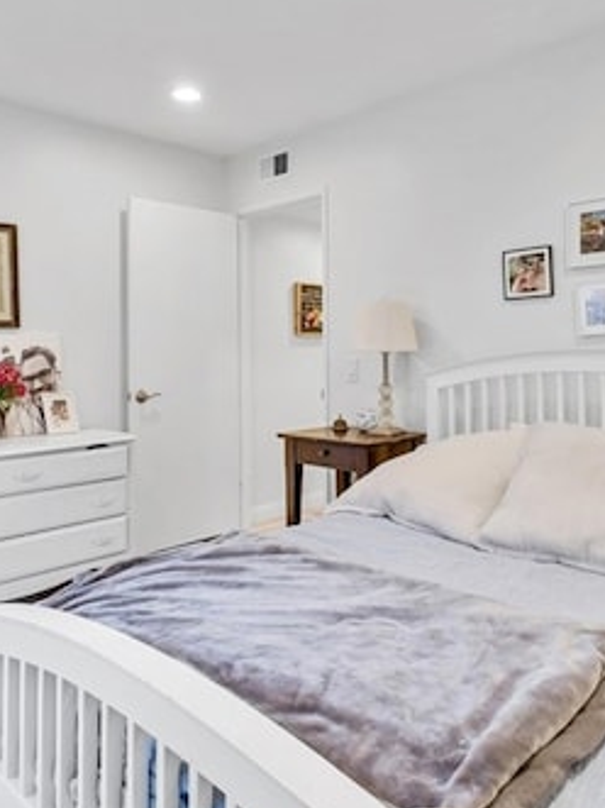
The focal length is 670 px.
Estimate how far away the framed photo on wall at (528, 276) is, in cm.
285.0
